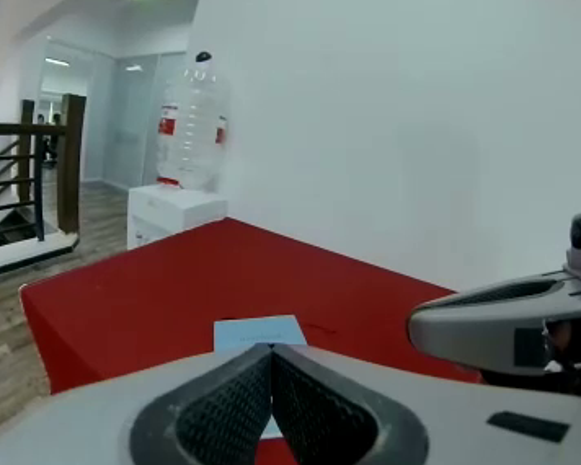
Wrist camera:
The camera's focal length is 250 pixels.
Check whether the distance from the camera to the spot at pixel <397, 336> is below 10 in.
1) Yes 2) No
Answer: 2
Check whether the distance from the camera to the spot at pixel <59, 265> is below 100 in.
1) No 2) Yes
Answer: 2
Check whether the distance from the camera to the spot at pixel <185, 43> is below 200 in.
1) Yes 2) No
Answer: 1
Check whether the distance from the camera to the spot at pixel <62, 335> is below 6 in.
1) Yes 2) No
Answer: 2
